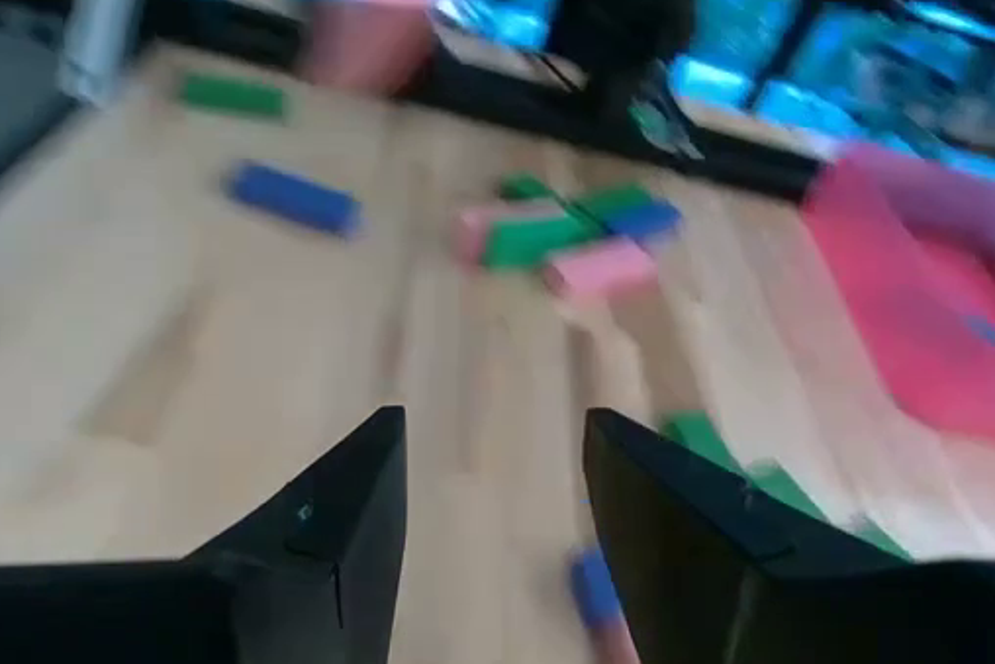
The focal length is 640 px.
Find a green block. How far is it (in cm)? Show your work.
Pixel: (236, 96)
Endpoints: (181, 89), (287, 104)
Span in pixels = √((287 − 181)² + (104 − 89)²) = 107 px
Actual span ≈ 7.1 cm
Distance from the camera = focal length × actual span / span in pixels = 640 × 7.1 / 107 = 42.5 cm
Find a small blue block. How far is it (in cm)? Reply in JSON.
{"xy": [592, 588], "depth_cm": 24.2}
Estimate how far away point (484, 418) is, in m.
0.306
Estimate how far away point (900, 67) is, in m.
2.866
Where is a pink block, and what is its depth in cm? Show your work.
Pixel: (588, 273)
Endpoints: (592, 246), (606, 295)
Span in pixels = √((606 − 592)² + (295 − 246)²) = 51 px
Actual span ≈ 3.2 cm
Distance from the camera = focal length × actual span / span in pixels = 640 × 3.2 / 51 = 40.2 cm
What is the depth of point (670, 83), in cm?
53.0
